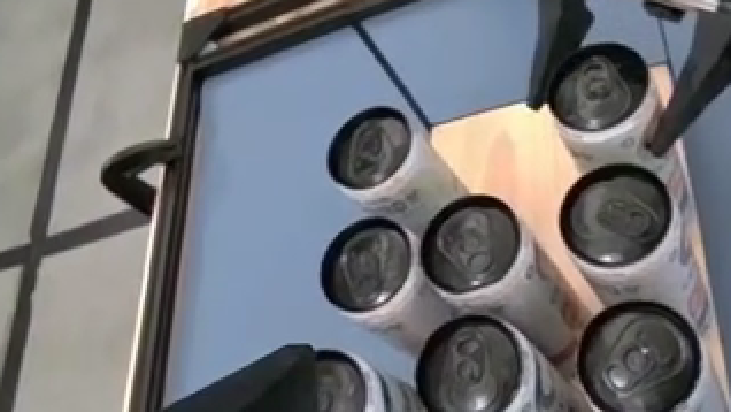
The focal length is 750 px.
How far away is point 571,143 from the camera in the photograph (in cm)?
37.1

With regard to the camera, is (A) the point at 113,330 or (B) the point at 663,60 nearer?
(B) the point at 663,60

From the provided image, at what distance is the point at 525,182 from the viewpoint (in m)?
0.554

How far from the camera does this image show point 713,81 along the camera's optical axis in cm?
34.2

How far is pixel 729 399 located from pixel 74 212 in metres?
2.115

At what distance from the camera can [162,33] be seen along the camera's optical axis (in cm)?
249.2

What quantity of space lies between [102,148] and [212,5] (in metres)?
1.519

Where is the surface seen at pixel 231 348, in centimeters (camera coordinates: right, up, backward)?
(-11.6, -12.7, -68.3)

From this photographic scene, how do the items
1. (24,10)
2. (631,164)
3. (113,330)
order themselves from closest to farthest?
(631,164)
(113,330)
(24,10)

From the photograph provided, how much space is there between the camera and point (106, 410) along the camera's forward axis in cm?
184.1

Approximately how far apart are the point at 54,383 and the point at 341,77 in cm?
151.7

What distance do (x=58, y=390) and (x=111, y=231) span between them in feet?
1.429

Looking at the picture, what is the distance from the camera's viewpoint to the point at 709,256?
19.77 inches

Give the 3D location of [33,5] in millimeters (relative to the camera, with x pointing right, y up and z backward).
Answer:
(-1185, 722, -2976)

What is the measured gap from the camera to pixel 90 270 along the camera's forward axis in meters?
2.114

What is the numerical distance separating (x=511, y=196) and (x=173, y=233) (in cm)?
37.8

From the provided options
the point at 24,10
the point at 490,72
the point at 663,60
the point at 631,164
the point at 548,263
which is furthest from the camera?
the point at 24,10

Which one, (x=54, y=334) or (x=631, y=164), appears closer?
(x=631, y=164)

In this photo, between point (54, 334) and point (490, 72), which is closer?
point (490, 72)

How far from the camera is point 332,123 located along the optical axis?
2.482 feet

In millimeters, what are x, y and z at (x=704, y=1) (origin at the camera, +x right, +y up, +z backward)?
(169, 103, -353)

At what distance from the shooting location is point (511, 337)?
0.331 meters

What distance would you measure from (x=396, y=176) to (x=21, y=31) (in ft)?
9.352
